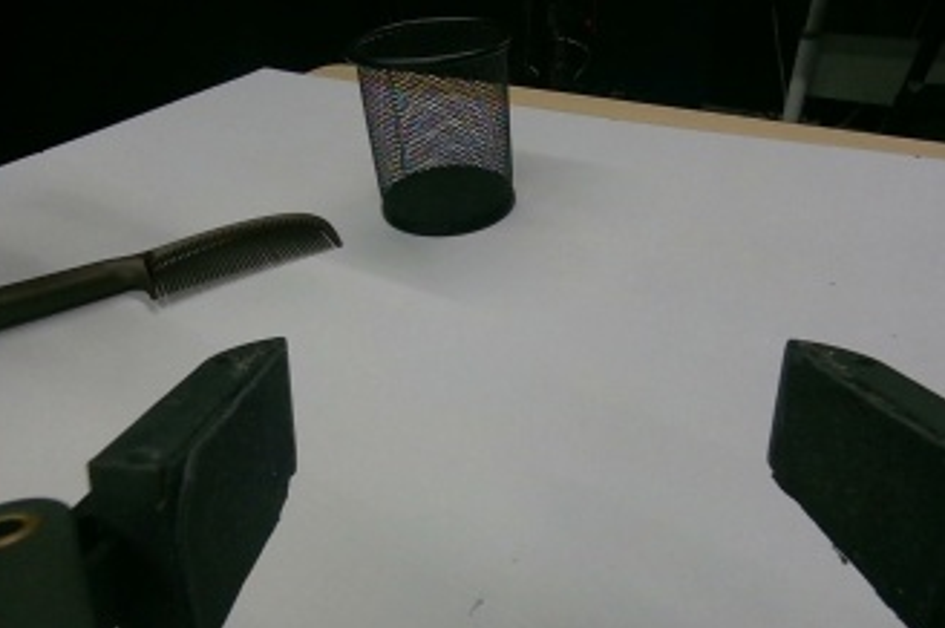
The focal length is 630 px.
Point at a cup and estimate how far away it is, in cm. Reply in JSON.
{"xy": [430, 61], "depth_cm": 29.8}
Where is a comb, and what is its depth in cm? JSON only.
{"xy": [237, 249], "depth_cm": 35.7}
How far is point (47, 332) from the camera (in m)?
0.316
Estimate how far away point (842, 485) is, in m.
0.082
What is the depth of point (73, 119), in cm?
120.1
